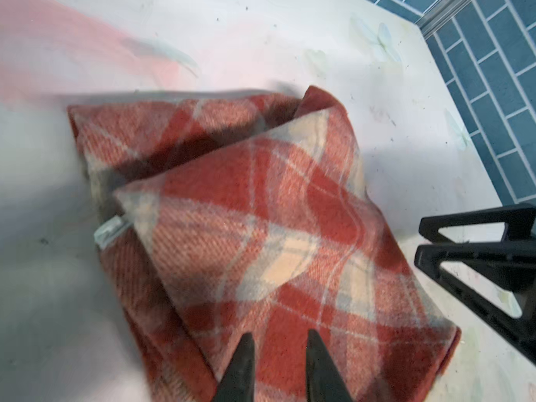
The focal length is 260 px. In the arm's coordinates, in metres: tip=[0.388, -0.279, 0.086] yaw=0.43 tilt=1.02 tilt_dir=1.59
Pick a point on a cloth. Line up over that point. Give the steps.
Cloth: at (258, 246)
Spot straight below the gripper: (233, 337)
Gap right in the picture ≈ 0.004 m
Gap up in the picture ≈ 0.037 m
Picture right, in the arm's axes = (cos(yaw), sin(yaw)) = (cos(0.43), sin(0.43)) = (0.909, 0.417)
Picture up, in the arm's axes = (-sin(yaw), cos(yaw)) = (-0.417, 0.909)
Move = gap right × picture right + gap up × picture up = 0.004 × (0.909, 0.417) + 0.037 × (-0.417, 0.909) = (-0.012, 0.035) m
New position = tip + move = (0.388, -0.279) + (-0.012, 0.035) = (0.376, -0.244) m
Length of the move = √((-0.012)² + 0.035²) = 0.037 m
Lined up to begin with (within 0.02 m)? 0.037 ≥ 0.02, so no
